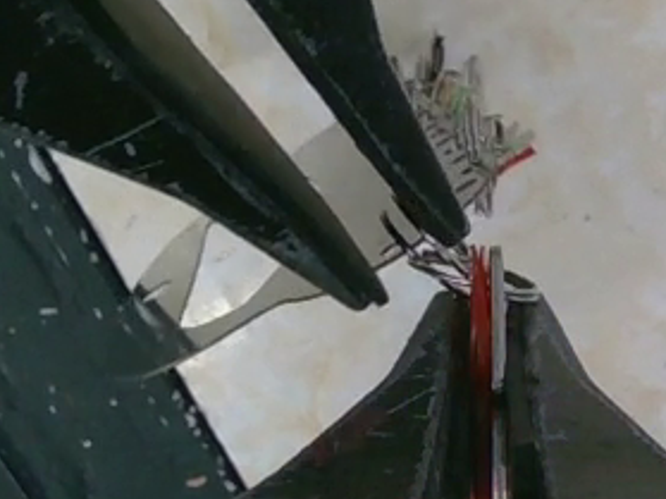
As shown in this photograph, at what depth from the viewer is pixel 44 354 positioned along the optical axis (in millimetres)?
378

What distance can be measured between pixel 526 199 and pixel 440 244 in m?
0.232

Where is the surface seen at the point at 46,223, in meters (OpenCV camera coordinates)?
(-0.093, -0.010, 0.366)

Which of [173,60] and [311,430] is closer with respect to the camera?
[173,60]

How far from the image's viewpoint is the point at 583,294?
387 millimetres

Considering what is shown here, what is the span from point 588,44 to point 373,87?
258mm

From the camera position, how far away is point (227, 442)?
1.294ft

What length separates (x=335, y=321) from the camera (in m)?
0.384

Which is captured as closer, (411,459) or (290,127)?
(411,459)

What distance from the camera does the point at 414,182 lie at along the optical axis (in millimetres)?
136

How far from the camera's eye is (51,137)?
11.1 cm

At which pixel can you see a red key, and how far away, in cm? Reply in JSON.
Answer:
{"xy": [483, 409], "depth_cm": 10.7}

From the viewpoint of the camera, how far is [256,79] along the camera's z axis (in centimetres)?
35.8

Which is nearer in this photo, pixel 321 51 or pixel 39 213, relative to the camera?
pixel 321 51

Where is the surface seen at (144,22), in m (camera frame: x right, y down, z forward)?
(-0.022, -0.028, 0.129)

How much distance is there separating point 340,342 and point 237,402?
0.042 m

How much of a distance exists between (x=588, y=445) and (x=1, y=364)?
318mm

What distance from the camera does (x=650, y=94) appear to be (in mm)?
366
